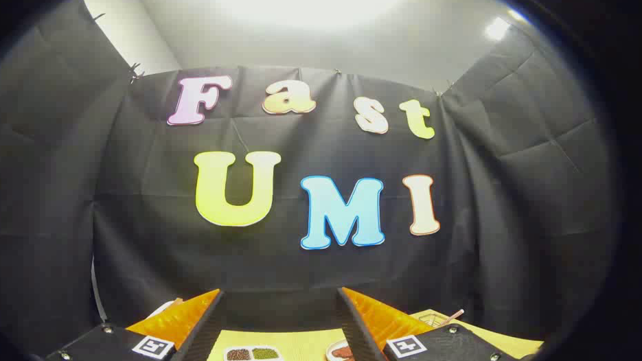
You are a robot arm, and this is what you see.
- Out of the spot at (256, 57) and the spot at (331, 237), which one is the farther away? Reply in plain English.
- That would be the spot at (256, 57).
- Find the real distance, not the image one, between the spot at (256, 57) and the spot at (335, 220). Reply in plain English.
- Somewhere around 123.8 centimetres.
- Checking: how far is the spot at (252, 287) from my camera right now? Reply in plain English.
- Roughly 65.5 centimetres.
